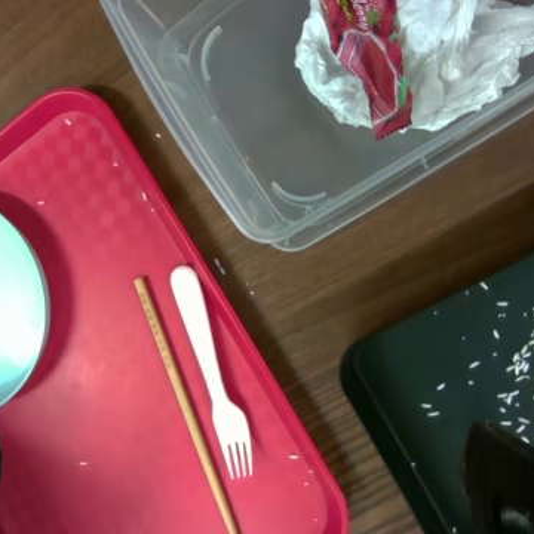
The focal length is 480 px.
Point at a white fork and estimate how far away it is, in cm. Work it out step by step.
Position in the image: (229, 420)
Edges: (181, 266), (247, 475)
Apparent size = sqrt((247 - 181)^2 + (475 - 266)^2) = 219 px
Physical size: about 16.4 cm
Depth = focal length * physical size / apparent size = 480 * 16.4 / 219 = 35.9 cm
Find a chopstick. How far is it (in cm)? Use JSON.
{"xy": [140, 281], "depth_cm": 37.2}
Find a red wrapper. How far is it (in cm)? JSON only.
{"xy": [364, 52], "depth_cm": 29.4}
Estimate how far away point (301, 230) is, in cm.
34.3
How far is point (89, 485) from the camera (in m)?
0.393
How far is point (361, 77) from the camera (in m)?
0.296
